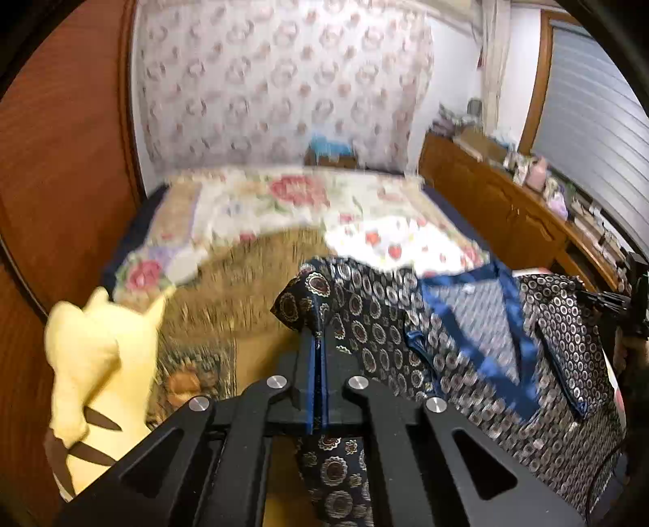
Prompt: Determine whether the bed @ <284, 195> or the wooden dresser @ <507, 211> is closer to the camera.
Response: the bed

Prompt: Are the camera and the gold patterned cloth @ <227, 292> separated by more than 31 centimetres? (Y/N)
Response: N

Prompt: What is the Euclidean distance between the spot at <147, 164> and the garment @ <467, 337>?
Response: ~213.7 centimetres

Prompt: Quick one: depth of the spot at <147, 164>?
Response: ~148.1 centimetres

